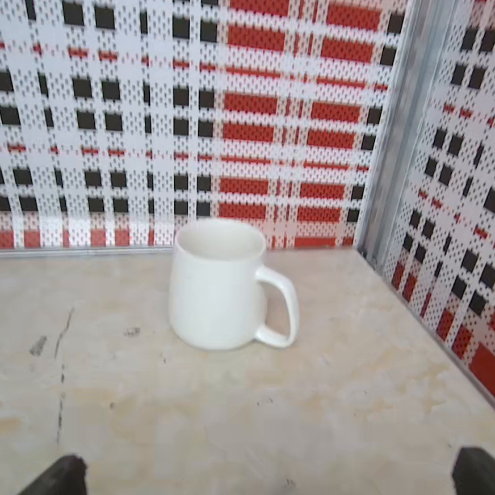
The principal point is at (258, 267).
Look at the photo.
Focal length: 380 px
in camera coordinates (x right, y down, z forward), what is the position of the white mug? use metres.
-0.039, 0.003, 0.304
